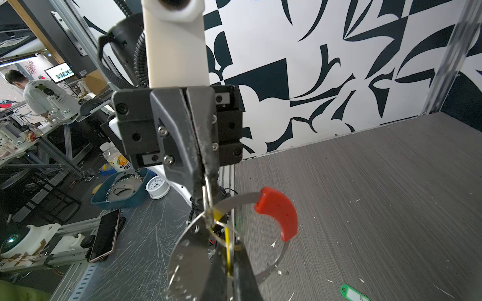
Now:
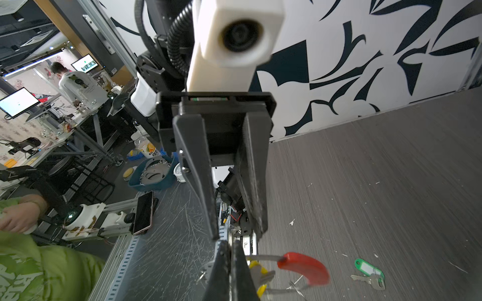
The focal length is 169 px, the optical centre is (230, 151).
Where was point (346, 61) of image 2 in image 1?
[323, 82]
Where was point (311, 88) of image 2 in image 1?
[291, 105]
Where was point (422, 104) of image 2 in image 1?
[392, 126]
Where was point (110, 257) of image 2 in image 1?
[56, 292]
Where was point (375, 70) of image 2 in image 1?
[349, 91]
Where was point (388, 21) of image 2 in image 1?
[359, 47]
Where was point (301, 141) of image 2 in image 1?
[282, 157]
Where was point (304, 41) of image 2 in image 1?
[284, 59]
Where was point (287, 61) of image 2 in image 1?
[269, 78]
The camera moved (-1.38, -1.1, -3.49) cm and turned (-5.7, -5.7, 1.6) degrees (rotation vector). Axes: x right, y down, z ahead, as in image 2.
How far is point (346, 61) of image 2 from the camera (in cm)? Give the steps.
Match in image 1: (323, 82)
Lens distortion: small, but non-square pixels can throw off triangulation
Estimated depth ≈ 55.0 cm
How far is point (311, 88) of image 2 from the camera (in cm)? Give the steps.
Match in image 1: (291, 105)
Lens distortion: small
With the camera's turn undone = (291, 105) rotated by (5.7, 5.7, -1.6) degrees = (312, 82)
Shift in y = 82 − 88 = -6 px, too small to triangulate
Estimated depth ≈ 61.4 cm
